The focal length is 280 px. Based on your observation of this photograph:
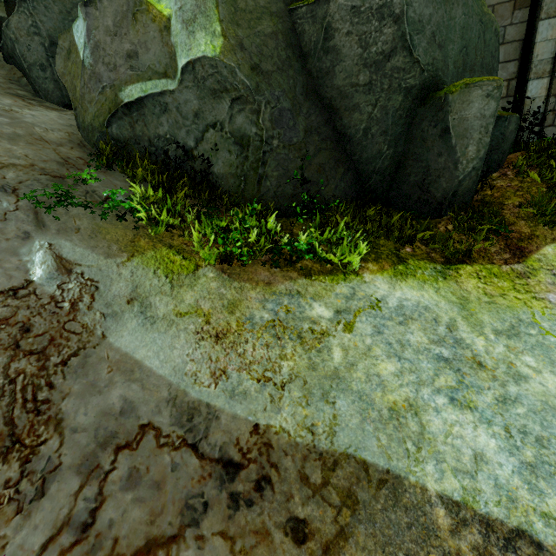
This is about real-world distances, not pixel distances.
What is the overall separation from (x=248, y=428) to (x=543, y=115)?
10.2 metres

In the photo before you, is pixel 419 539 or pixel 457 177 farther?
pixel 457 177

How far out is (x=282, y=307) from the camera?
384 cm

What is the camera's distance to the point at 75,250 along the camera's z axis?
3818 mm

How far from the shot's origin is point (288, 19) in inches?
204

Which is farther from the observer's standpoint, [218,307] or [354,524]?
[218,307]

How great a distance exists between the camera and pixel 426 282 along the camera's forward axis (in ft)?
14.2

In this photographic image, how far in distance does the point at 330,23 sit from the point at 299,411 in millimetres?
6137

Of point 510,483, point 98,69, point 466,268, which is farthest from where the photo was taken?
point 98,69

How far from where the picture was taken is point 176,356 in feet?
10.5

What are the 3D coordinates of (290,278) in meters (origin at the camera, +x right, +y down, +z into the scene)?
(0.19, 0.01, 4.24)

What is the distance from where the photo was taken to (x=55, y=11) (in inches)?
257

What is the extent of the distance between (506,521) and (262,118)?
5.99 metres

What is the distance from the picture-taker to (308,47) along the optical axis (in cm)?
524

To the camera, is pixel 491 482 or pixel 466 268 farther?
pixel 466 268

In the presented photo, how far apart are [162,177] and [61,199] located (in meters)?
1.52

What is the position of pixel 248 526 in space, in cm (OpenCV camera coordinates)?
(-25, 207, 232)

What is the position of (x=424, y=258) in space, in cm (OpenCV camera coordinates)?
(253, -34, 480)

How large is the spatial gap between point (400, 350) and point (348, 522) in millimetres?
1858

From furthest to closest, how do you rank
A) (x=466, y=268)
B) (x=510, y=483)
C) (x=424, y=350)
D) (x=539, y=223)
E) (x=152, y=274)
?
1. (x=539, y=223)
2. (x=466, y=268)
3. (x=152, y=274)
4. (x=424, y=350)
5. (x=510, y=483)

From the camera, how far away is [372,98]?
5223 mm

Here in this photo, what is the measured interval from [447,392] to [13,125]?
26.2 ft

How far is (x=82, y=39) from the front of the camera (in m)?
5.32
